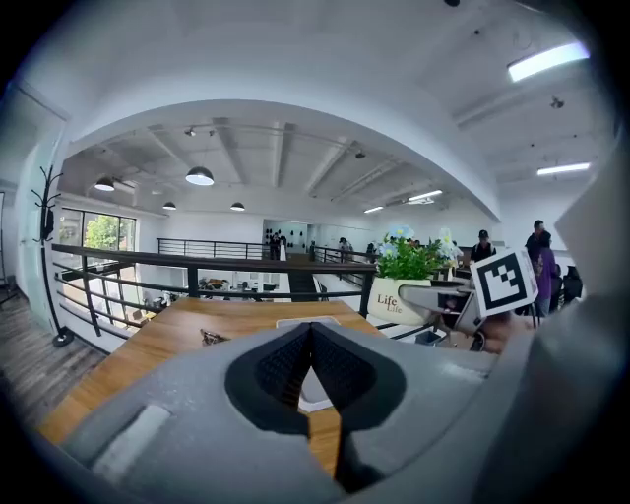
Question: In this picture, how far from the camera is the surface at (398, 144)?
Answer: 122.9 cm.

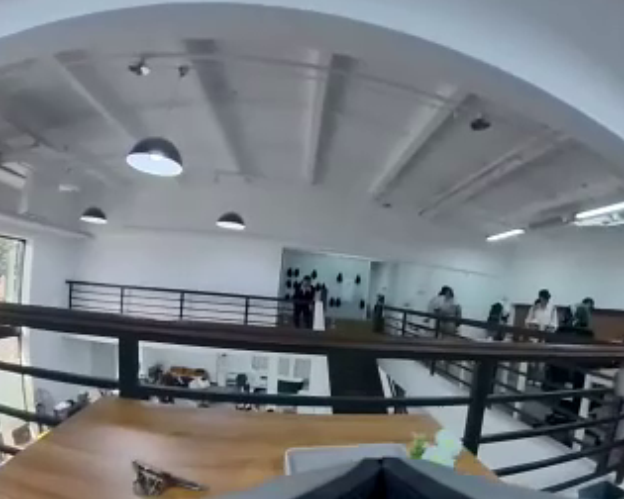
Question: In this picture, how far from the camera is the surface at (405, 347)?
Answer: 99.4 cm.

